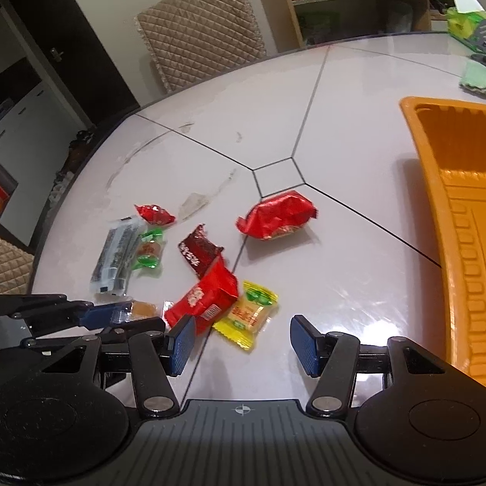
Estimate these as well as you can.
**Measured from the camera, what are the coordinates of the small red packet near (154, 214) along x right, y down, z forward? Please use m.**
(-0.090, -0.039, 0.283)

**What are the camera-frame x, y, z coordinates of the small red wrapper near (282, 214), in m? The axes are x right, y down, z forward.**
(0.031, -0.029, 0.221)

